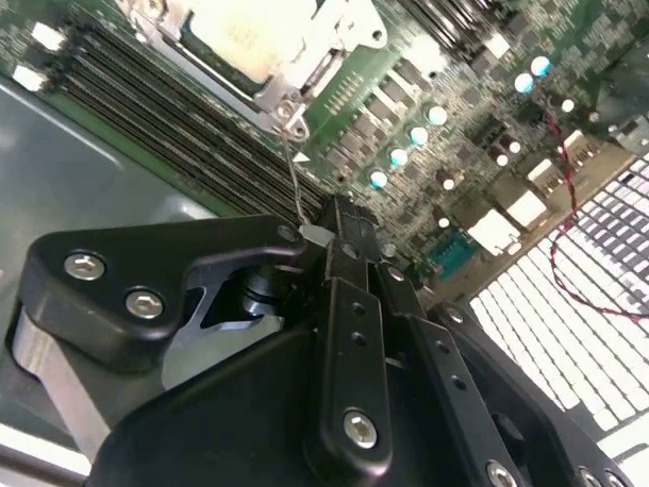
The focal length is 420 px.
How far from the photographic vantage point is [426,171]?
0.221m

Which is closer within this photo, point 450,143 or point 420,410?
point 420,410

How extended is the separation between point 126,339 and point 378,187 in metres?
0.177

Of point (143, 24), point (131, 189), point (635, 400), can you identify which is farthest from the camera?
point (131, 189)

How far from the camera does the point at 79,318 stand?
64mm

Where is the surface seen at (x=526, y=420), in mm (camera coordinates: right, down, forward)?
(44, 39, 92)

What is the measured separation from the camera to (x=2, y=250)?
0.231 metres

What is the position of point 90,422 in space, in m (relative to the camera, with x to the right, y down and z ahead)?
(-0.035, 0.027, 0.062)

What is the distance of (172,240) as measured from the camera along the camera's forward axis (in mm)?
86

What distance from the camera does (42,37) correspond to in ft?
0.542

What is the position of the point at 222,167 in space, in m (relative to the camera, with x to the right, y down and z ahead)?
(-0.051, -0.038, 0.213)

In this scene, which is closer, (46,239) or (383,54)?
(46,239)

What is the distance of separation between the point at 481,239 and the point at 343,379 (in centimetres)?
16.0

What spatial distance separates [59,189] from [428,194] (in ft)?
0.628

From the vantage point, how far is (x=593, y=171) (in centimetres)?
19.8

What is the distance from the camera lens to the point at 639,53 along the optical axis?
0.190 meters

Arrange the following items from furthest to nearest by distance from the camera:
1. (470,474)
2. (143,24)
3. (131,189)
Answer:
(131,189) → (143,24) → (470,474)

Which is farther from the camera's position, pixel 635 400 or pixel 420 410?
pixel 635 400

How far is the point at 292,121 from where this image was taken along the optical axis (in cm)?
20.1

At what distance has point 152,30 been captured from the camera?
0.180 meters

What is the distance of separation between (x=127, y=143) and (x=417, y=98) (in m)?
0.143

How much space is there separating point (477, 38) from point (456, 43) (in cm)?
1.0

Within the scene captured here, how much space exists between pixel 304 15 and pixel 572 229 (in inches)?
5.97
